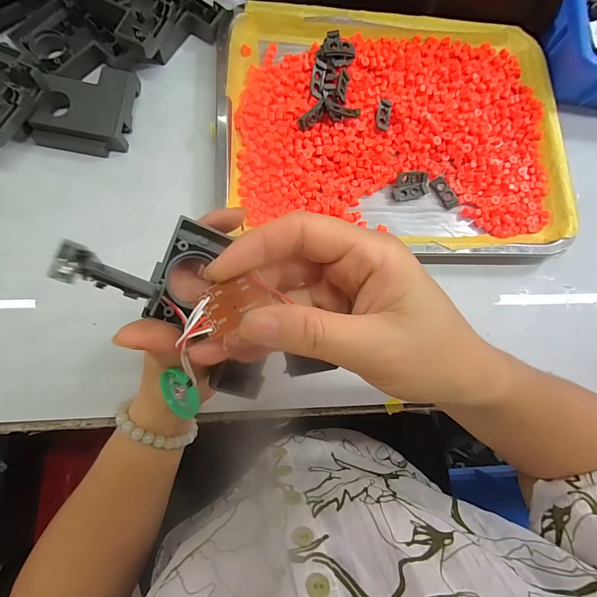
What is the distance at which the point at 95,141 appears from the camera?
0.298 meters

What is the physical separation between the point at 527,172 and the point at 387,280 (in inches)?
12.89

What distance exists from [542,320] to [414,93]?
26.3 centimetres

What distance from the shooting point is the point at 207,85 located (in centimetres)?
33.5

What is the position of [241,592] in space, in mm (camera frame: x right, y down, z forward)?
(-31, 159, 178)

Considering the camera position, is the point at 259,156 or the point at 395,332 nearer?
the point at 395,332

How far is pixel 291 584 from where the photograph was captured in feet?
0.595

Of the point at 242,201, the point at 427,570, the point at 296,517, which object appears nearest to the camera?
the point at 427,570

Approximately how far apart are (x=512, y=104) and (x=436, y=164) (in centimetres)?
11.3

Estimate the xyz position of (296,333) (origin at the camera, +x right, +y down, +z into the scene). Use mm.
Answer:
(-1, 13, 125)

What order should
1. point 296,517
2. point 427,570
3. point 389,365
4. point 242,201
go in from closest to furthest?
point 389,365
point 427,570
point 296,517
point 242,201

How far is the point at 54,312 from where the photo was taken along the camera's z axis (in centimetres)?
29.1

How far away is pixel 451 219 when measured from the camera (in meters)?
0.336

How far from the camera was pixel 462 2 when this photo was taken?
16.83 inches

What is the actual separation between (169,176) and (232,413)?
0.225 metres

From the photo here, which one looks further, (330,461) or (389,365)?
(330,461)

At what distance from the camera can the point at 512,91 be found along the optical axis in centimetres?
36.5

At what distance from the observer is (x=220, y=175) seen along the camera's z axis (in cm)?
29.9

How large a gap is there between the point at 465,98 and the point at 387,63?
0.091 meters

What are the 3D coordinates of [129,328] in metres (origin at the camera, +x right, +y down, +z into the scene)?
(-0.071, 0.013, 0.138)

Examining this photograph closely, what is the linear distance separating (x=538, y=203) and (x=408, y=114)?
16.1 cm

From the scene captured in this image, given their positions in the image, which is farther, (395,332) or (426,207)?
(426,207)

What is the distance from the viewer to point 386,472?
10.83 inches
